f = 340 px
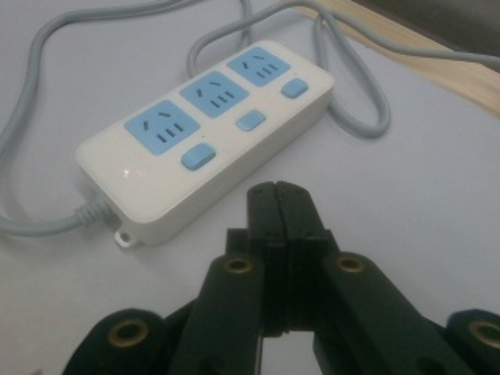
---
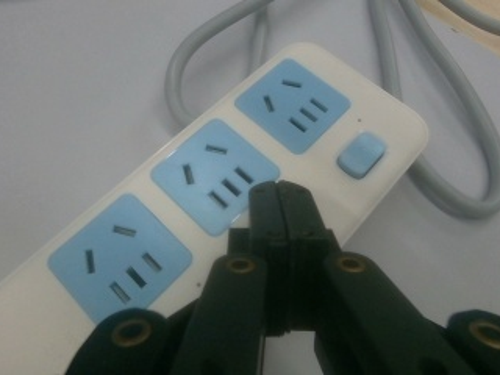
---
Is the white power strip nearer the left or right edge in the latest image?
left
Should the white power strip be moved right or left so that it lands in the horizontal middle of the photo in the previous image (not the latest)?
right
